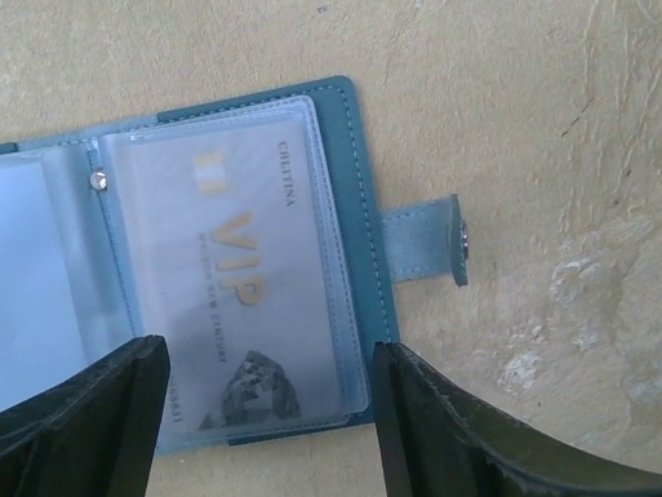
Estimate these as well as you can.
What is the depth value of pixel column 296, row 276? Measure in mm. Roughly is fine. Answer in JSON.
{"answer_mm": 163}
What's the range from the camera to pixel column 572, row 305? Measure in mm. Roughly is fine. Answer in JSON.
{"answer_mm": 175}
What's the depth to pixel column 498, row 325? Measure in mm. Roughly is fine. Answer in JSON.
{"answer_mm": 175}
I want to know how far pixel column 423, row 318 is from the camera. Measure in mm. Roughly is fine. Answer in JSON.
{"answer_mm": 174}
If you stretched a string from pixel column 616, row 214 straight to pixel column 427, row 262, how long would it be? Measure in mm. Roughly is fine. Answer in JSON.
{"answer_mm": 58}
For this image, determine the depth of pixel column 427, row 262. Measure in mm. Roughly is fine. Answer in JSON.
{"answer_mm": 171}
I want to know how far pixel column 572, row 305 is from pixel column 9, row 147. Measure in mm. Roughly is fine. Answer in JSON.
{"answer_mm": 178}
